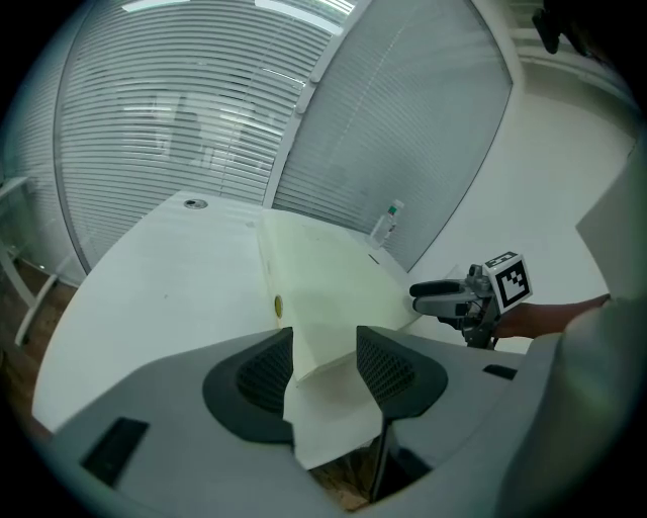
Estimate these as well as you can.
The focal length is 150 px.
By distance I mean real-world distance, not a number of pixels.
The distance from point (312, 209) to point (419, 274) is 0.940 m.
As far as I can tell, point (312, 209) is 0.593 m from the camera.
In this image, the depth of point (256, 222) is roughly 0.394 m.
In camera coordinates, point (419, 274) has a depth of 1.043 m.
The distance between the lens and point (350, 204) is 0.626 m.
Point (256, 222) and point (408, 175) sit about 0.676 m from each other.
Point (360, 146) lies at roughly 0.479 m from the camera.
From where the picture was taken, point (408, 175) is about 0.605 m away.
